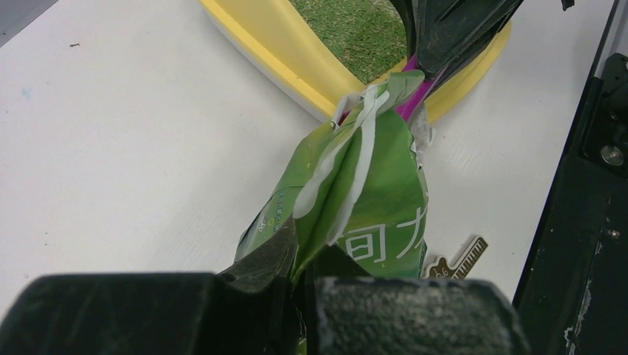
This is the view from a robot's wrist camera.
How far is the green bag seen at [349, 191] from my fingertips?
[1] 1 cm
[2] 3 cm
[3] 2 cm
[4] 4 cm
[4]
